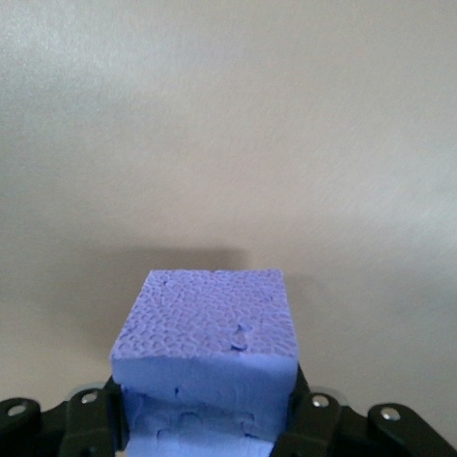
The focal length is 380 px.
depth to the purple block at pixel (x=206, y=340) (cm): 12
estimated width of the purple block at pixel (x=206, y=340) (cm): 6
